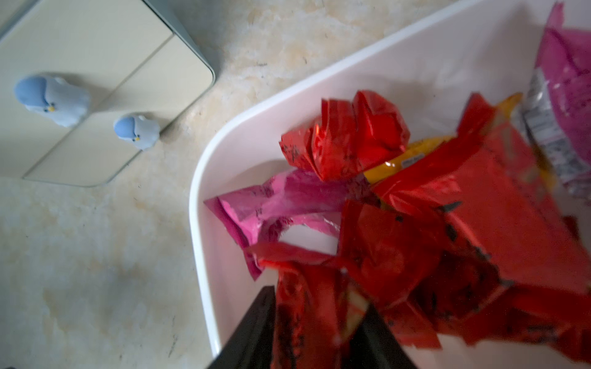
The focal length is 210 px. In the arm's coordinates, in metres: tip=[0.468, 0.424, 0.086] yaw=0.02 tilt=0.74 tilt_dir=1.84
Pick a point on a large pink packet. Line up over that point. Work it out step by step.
Large pink packet: pixel (257, 212)
Going straight down, the gripper lands at: (303, 298)
Error right in the picture ≈ -0.028 m
Error up in the picture ≈ 0.039 m
Picture right, in the arm's axes = (cos(yaw), sin(yaw)) = (cos(0.02), sin(0.02)) = (1.000, 0.020)
Picture up, in the arm's axes = (-sin(yaw), cos(yaw)) = (-0.020, 1.000)
Move = error right · picture right + error up · picture up = -0.028 · (1.000, 0.020) + 0.039 · (-0.020, 1.000) = (-0.029, 0.038) m
Goal = tip + move = (0.468, 0.424) + (-0.029, 0.038) = (0.439, 0.462) m
Distance to move = √((-0.029)² + 0.038²) = 0.048 m
Lined up before the move (within 0.02 m)? 0.048 ≥ 0.02, so no
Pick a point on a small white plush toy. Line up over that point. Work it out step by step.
Small white plush toy: pixel (136, 129)
Going straight down, the gripper lands at: (303, 298)
Error right in the picture ≈ -0.154 m
Error up in the picture ≈ 0.108 m
Picture right, in the arm's axes = (cos(yaw), sin(yaw)) = (cos(0.02), sin(0.02)) = (1.000, 0.020)
Picture up, in the arm's axes = (-sin(yaw), cos(yaw)) = (-0.020, 1.000)
Move = error right · picture right + error up · picture up = -0.154 · (1.000, 0.020) + 0.108 · (-0.020, 1.000) = (-0.156, 0.105) m
Goal = tip + move = (0.468, 0.424) + (-0.156, 0.105) = (0.312, 0.529) m
Distance to move = √((-0.156)² + 0.105²) = 0.188 m
Lined up before the move (within 0.02 m)? 0.188 ≥ 0.02, so no
